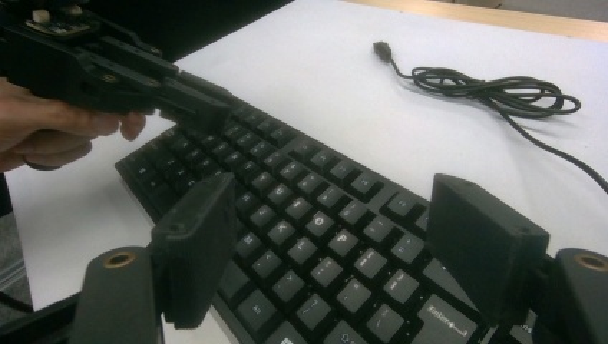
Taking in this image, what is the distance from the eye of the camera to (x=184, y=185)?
0.23 metres

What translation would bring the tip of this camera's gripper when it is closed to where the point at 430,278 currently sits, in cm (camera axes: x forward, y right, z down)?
(3.9, 5.3, 4.6)

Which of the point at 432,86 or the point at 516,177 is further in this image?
the point at 432,86

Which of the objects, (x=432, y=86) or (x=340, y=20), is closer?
(x=432, y=86)

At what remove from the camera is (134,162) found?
0.27 m

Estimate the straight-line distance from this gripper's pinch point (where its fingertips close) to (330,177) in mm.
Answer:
100

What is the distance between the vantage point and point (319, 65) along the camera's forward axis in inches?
14.44

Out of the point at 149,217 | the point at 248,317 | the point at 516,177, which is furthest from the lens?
the point at 149,217

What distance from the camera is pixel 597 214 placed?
0.18 m

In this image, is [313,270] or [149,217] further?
[149,217]

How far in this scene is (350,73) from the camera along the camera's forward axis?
341 mm

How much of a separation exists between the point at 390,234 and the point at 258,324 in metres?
0.08

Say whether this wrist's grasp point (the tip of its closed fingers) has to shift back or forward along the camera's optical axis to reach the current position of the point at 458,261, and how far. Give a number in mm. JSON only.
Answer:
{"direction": "back", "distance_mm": 29}

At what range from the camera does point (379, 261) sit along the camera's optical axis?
0.16 meters

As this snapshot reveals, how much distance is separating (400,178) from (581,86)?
182 millimetres

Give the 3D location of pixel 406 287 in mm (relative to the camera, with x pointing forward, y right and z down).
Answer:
(151, 50, 56)

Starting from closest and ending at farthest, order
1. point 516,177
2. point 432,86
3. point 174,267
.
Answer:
point 174,267 < point 516,177 < point 432,86

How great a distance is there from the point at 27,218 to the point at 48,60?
17.8 centimetres

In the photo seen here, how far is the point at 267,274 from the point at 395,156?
0.14m

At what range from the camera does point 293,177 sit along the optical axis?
216 millimetres

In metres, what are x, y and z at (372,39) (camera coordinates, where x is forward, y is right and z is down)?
(0.389, 0.086, -0.166)

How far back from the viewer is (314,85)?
0.34 m

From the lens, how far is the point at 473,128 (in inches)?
9.82

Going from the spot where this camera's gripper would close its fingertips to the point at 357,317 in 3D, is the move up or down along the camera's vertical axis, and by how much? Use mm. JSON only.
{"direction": "down", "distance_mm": 62}

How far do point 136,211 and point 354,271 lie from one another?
186 millimetres

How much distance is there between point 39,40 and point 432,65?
32.0cm

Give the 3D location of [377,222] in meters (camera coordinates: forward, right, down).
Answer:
(0.178, 0.042, 0.029)
